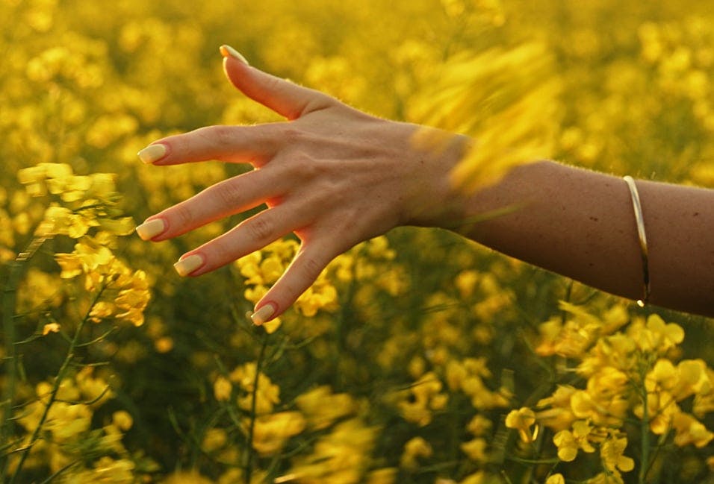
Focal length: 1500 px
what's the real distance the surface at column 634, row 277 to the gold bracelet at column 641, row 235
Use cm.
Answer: 2.6 cm
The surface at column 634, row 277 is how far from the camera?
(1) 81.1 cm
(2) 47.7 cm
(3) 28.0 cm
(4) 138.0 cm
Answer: 1
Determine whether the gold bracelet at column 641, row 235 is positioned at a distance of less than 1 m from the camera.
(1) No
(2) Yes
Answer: 2
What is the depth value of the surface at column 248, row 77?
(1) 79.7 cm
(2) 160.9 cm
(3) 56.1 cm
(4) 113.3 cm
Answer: 1
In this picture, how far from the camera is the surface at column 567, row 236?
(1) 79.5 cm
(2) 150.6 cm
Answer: 1
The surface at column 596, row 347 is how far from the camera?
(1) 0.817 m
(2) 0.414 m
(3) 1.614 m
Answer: 1
